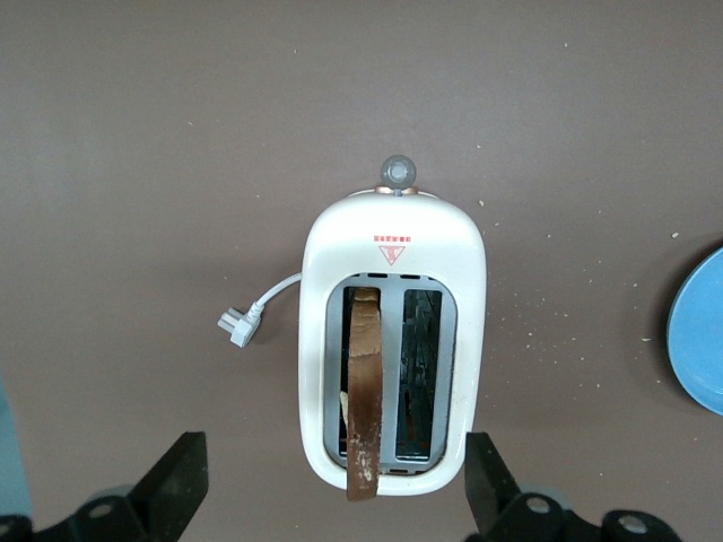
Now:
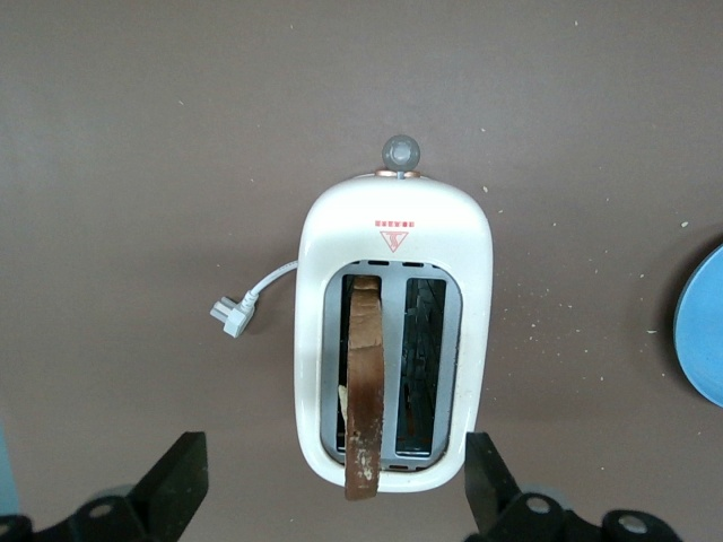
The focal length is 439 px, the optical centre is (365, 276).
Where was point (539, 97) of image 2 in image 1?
[532, 115]
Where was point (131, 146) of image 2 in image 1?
[143, 164]
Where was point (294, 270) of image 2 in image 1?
[298, 282]
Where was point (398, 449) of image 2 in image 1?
[398, 454]
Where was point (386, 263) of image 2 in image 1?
[385, 276]
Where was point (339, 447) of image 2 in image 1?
[341, 452]
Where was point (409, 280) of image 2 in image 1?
[407, 291]
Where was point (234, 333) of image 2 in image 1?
[240, 343]
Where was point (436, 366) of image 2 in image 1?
[433, 373]
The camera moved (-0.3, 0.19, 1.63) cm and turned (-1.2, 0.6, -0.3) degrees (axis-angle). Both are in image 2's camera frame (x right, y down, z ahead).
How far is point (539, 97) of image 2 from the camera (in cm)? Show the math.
In image 1: (532, 115)
Lens distortion: small
Corrected for the turn = (532, 115) rotated by (1.2, -0.6, 0.3) degrees = (529, 106)
Shift in x = 529 - 539 = -10 px
Pixels from centre = 529 - 365 = 164 px
Depth = (focal length · move right - pixels from centre · move ahead) / shift = (439 · (-0.3) - 164 · 1.63) / (-10) = (-131.7 - 267.32) / (-10) = -399.02 / (-10) = 39.9 cm
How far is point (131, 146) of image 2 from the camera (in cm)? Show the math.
In image 1: (143, 164)
Lens distortion: small
Corrected for the turn = (143, 164) rotated by (1.2, -0.6, 0.3) degrees = (137, 152)
Shift in x = 137 - 131 = 6 px, too small to triangulate
Estimated depth ≈ 42.2 cm
